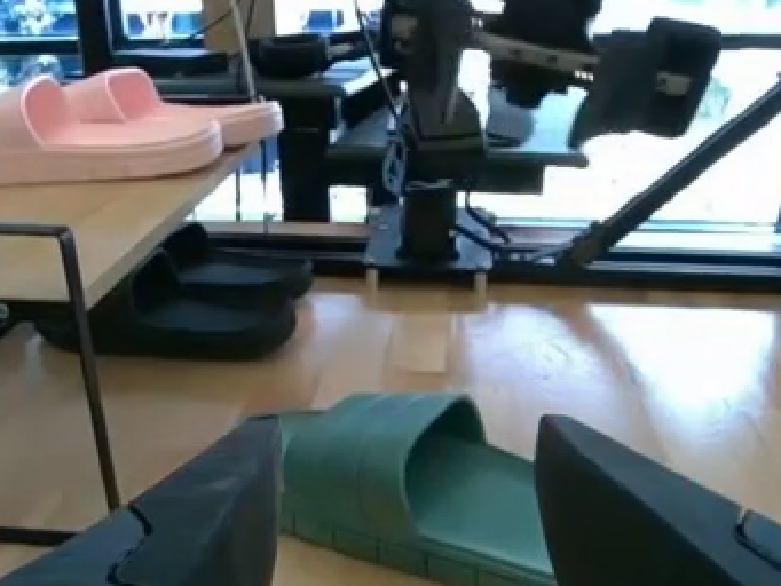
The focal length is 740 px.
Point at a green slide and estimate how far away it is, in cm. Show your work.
Location: (411, 497)
Endpoints: (408, 571), (462, 396)
Apparent span = sqrt((462 - 408)^2 + (571 - 396)^2) = 183 px
Physical span: about 10.1 cm
Distance = focal length * physical span / apparent span = 740 * 10.1 / 183 = 40.8 cm
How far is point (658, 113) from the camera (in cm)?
40.8
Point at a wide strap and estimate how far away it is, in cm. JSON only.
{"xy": [349, 442], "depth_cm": 38.4}
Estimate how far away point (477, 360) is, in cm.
59.2
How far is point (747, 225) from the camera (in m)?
0.748
